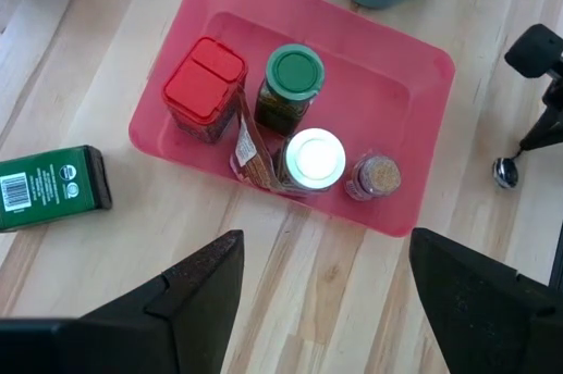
### What's the camera depth reading for the small spice jar seen at x=376, y=176?
31.7 centimetres

### How far do the fingertips need to slide left or right to match up with the green-lidded jar seen at x=294, y=82?
Left: 1.3 centimetres

### need to line up on the red-lidded container seen at x=204, y=83, how much each way
Left: 8.3 centimetres, up: 3.4 centimetres

### How far is the green-lidded jar seen at x=294, y=82 beyond where the jaws currently end, along the gripper axis?
17.1 centimetres

### Within 2.9 centimetres, is the end effector aimed at the white-lidded jar seen at x=315, y=159? (Y/N)
Y

### The gripper must shift which way to line up with the small spice jar seen at x=376, y=176, left or right?
Right

### Which vertical adjustment, up or down in the camera picture, aims the jaws straight at the green-lidded jar seen at x=294, y=82?
Up

### If the end effector travels 7 centimetres straight along where it's pointed, does it stop short of the green box seen at x=47, y=186? (Y/N)
Y

